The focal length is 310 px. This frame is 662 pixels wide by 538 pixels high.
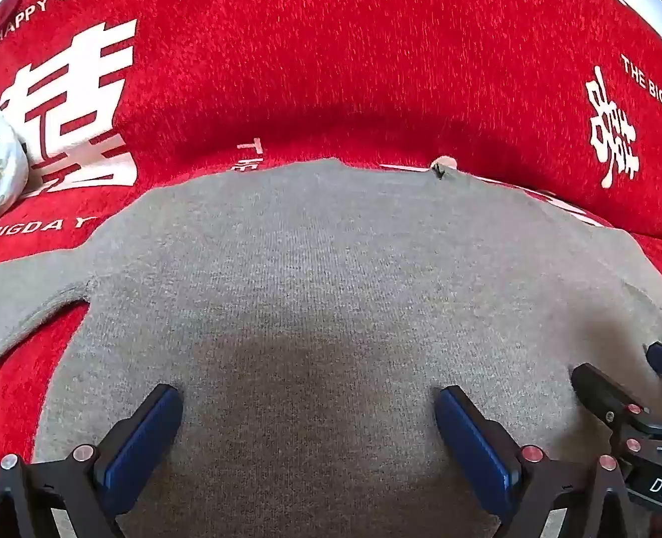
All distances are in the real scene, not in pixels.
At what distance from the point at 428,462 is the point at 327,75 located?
34.7cm

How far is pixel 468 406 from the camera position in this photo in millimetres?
88

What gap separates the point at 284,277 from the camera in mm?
156

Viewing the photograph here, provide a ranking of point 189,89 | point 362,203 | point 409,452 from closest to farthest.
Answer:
point 409,452 → point 362,203 → point 189,89

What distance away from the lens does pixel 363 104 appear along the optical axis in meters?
0.308

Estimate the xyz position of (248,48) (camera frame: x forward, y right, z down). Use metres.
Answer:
(0.276, -0.087, -0.255)

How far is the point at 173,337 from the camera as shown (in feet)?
0.390

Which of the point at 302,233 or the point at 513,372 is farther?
the point at 302,233

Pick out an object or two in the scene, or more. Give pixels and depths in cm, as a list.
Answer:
- small grey knit sweater [306,269]: 16.4 cm
- red cover [306,59]: 28.2 cm

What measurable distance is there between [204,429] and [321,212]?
0.537ft

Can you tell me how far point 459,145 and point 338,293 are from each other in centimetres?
30.2

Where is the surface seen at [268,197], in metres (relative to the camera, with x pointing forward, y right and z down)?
(0.233, -0.048, -0.056)

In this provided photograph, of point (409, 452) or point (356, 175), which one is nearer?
point (409, 452)

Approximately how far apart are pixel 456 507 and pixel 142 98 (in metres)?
0.466

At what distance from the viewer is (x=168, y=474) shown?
0.076 m

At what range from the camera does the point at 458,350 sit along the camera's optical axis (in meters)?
0.126

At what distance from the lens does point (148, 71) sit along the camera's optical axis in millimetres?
293

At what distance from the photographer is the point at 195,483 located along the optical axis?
0.247 ft
